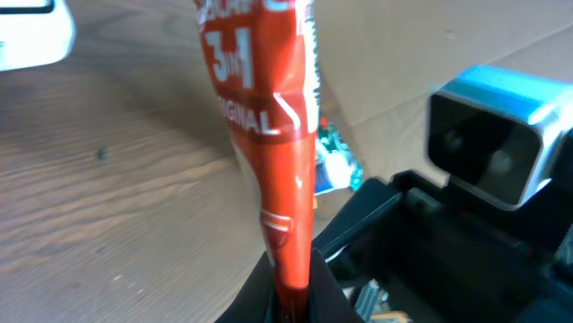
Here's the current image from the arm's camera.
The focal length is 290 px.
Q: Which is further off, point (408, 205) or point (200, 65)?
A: Point (200, 65)
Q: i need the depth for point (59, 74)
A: 34.2 centimeters
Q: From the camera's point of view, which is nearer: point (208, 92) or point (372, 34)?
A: Point (208, 92)
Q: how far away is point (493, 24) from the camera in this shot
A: 75.2 centimeters
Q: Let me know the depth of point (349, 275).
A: 15.8 centimeters
